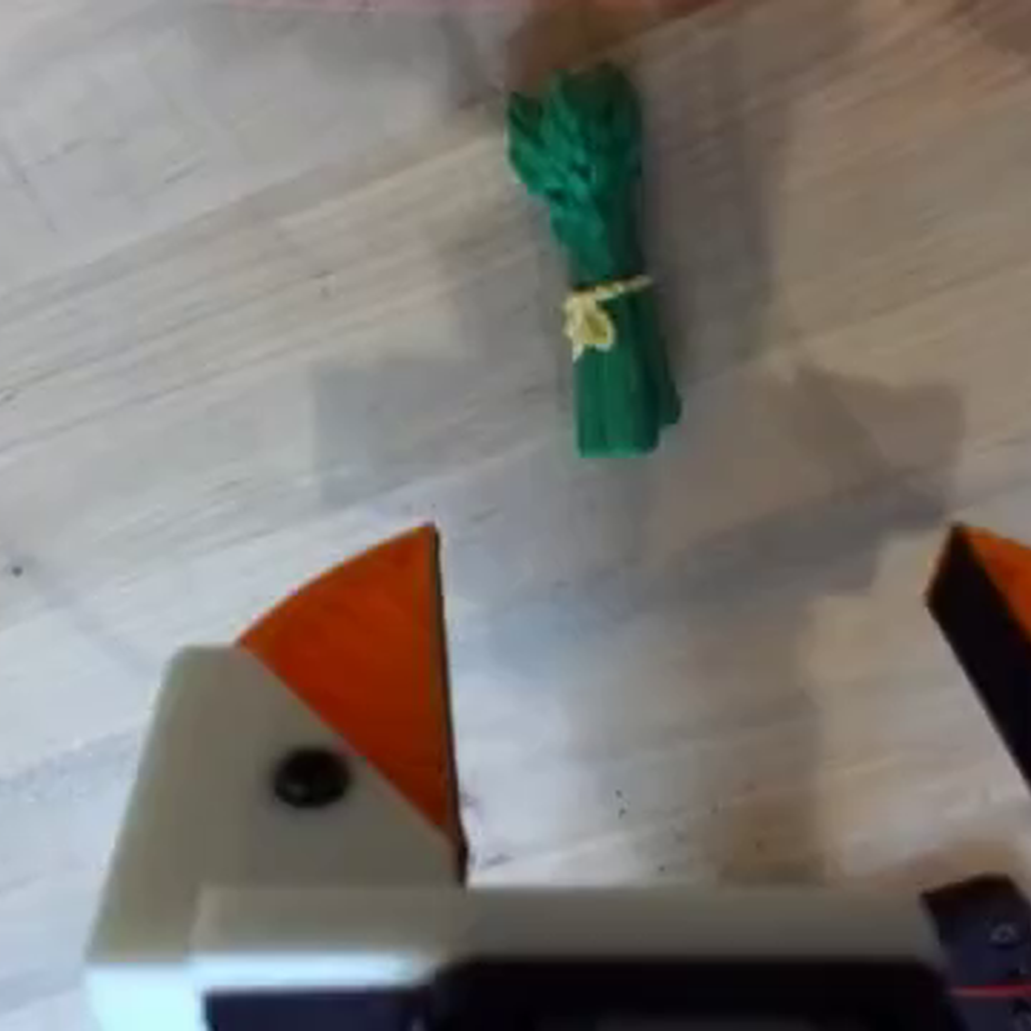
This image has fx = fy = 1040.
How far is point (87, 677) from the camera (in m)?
0.34
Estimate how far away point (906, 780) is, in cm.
34.2
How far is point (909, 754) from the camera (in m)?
0.34
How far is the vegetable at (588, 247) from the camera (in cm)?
26.1
